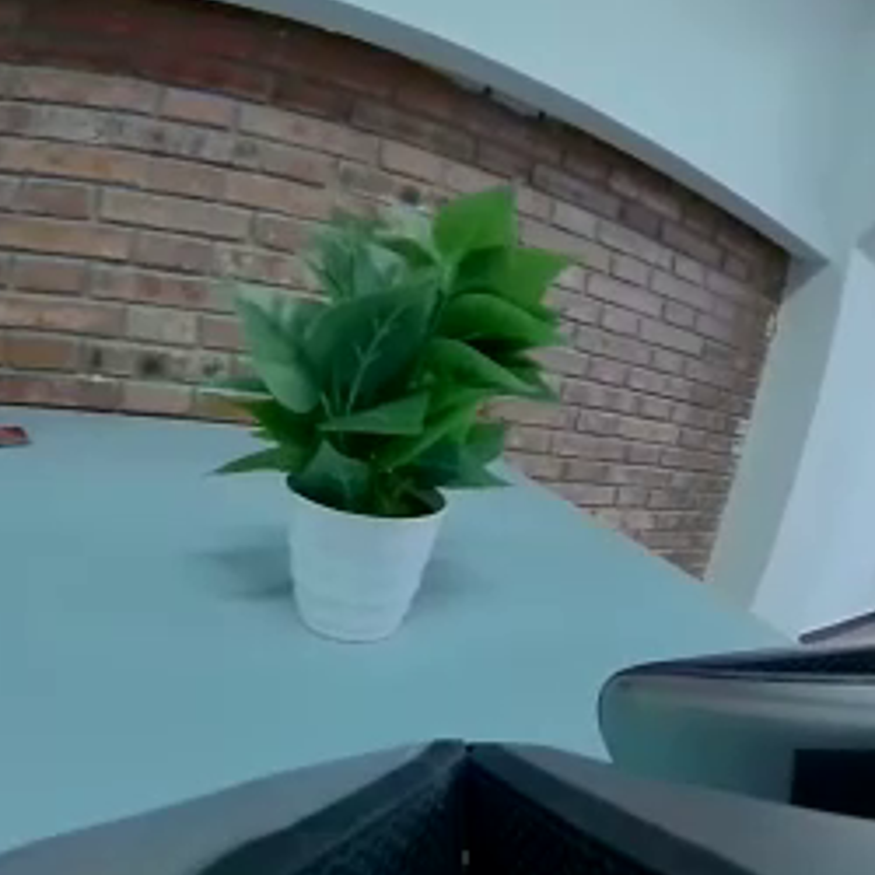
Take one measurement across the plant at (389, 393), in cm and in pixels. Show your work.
Physical span ≈ 17.5 cm
Edges: (377, 516), (408, 213)
Span in pixels = √((408 - 377)² + (516 - 213)²) = 305 px
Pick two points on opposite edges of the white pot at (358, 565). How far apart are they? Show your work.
Physical span ≈ 7.9 cm
Edges: (292, 564), (421, 577)
Span in pixels = √((421 - 292)² + (577 - 564)²) = 130 px
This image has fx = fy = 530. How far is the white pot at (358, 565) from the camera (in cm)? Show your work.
Distance from the camera = focal length × physical span / span in pixels = 530 × 7.9 / 130 = 32.2 cm
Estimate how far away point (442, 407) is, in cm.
26.6
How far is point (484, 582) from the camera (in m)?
0.45
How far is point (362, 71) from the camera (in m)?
0.72
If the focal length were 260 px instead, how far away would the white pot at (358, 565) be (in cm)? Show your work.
Distance from the camera = focal length × physical span / span in pixels = 260 × 7.9 / 130 = 15.8 cm
